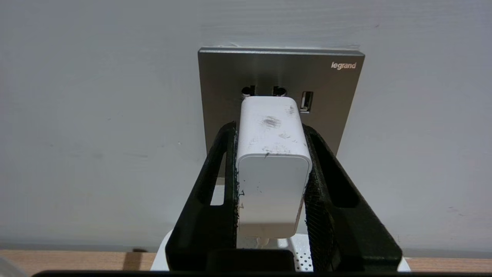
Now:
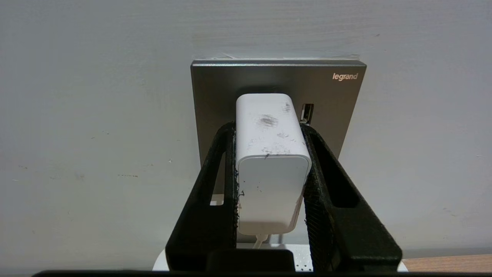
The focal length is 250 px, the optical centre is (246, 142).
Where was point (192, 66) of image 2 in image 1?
[199, 52]
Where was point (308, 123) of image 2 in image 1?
[308, 111]
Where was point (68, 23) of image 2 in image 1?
[92, 12]
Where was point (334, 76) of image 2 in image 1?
[333, 65]
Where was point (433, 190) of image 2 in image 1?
[437, 186]
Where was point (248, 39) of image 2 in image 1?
[252, 29]
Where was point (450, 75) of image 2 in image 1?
[452, 67]
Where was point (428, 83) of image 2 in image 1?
[429, 75]
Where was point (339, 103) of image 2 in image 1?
[338, 92]
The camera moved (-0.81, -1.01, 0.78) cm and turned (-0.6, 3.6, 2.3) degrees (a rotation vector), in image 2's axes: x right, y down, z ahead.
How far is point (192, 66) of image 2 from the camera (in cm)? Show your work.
Match in image 1: (199, 52)
Lens distortion: small
Without the rotation = (199, 52) rotated by (0.6, -3.6, -2.3) degrees = (179, 50)
Parallax in y = 50 - 66 = -16 px
Pixels from centre = 50 - 142 = -92 px
Depth = (focal length * move down - pixels from centre * move ahead) / parallax = (250 * (-1.01) - (-92) * 0.78) / (-16) = (-252.5 - (-71.76)) / (-16) = -180.74 / (-16) = 11.3 cm
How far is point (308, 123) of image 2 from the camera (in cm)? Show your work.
Match in image 1: (308, 111)
Lens distortion: small
Without the rotation = (308, 111) rotated by (0.6, -3.6, -2.3) degrees = (290, 107)
Parallax in x = 290 - 308 = -18 px
Pixels from centre = 290 - 246 = 44 px
Depth = (focal length * move right - pixels from centre * move ahead) / parallax = (250 * (-0.81) - 44 * 0.78) / (-18) = (-202.5 - 34.32) / (-18) = -236.82 / (-18) = 13.2 cm
